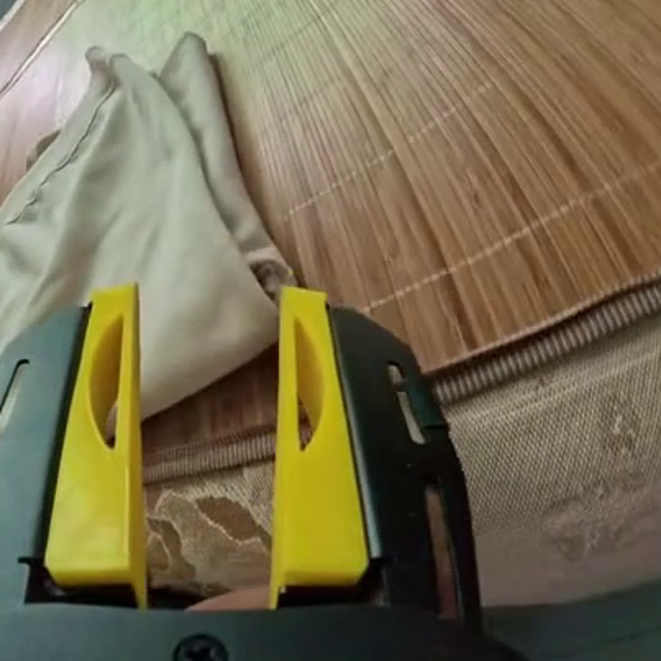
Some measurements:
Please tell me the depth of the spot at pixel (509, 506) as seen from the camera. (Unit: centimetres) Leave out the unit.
17.8
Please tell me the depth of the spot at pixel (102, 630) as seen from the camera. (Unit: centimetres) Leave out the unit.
4.4
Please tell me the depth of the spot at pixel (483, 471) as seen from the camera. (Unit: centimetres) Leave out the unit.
17.8
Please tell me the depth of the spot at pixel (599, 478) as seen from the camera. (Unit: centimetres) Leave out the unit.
16.3
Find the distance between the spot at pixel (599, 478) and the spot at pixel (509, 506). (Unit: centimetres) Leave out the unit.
3.8
